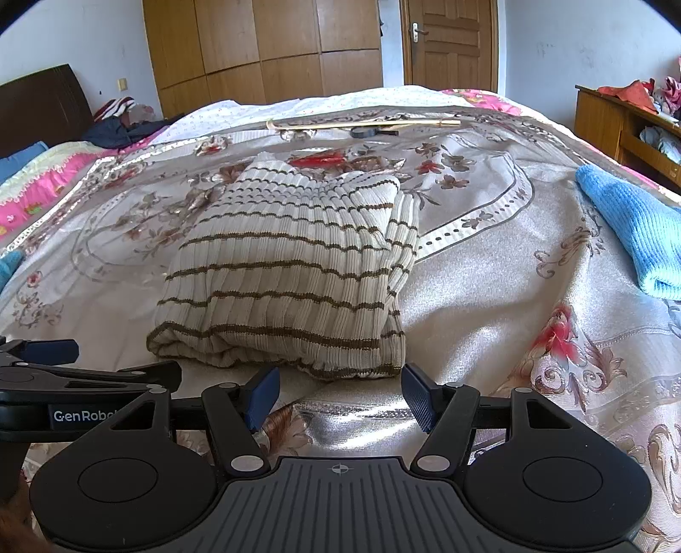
(1) Let me know the depth of point [161, 247]. Answer in cm. Tell me briefly.
Solution: Relative to the camera, point [161, 247] sits at a depth of 32.3 centimeters.
(2) Judging by depth only, is point [228, 215] nearer to the viewer than point [320, 161]? Reply YES or NO.
Solution: YES
(3) For point [84, 331] and point [317, 163], which is farther from the camera? Tell me briefly.
Solution: Between point [84, 331] and point [317, 163], the greater distance from the camera belongs to point [317, 163].
(4) Is point [234, 531] more remote from the camera than point [400, 245]? Reply YES or NO.
Solution: NO
